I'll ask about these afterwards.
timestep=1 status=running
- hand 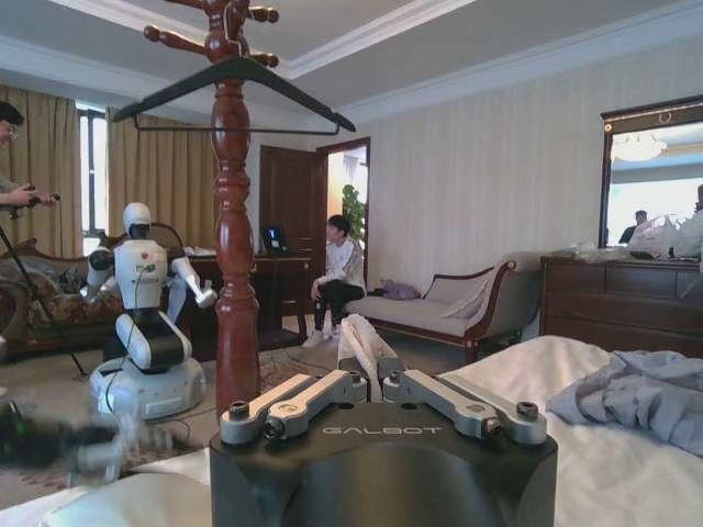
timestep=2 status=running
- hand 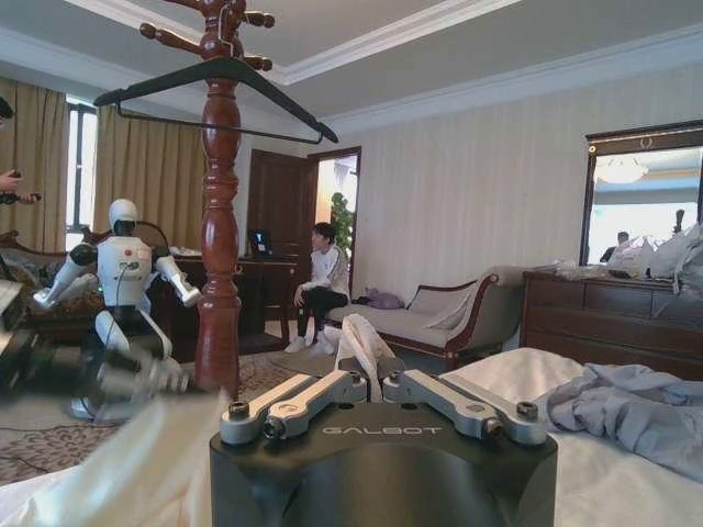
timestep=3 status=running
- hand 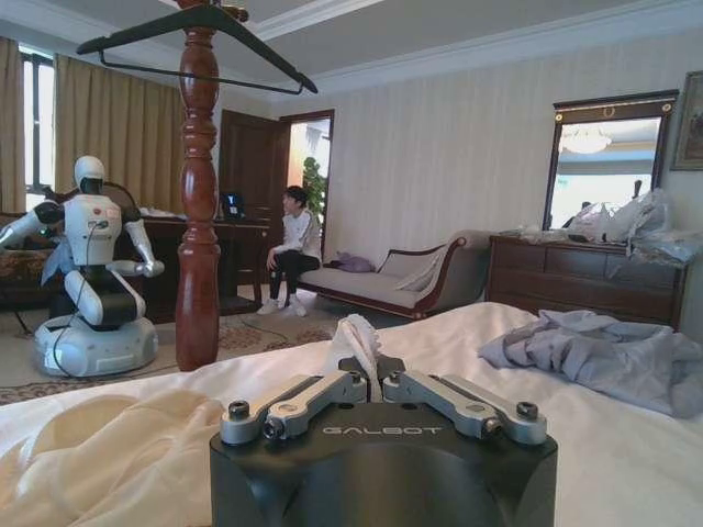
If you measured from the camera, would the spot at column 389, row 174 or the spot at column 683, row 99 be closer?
The spot at column 683, row 99
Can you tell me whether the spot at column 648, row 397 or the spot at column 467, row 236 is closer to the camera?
The spot at column 648, row 397
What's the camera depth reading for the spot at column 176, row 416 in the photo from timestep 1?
227 cm
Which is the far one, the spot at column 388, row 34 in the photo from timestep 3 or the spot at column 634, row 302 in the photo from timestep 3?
The spot at column 388, row 34 in the photo from timestep 3
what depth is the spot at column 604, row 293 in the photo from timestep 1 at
268 cm
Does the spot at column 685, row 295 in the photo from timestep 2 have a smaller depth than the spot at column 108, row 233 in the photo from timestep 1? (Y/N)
Y
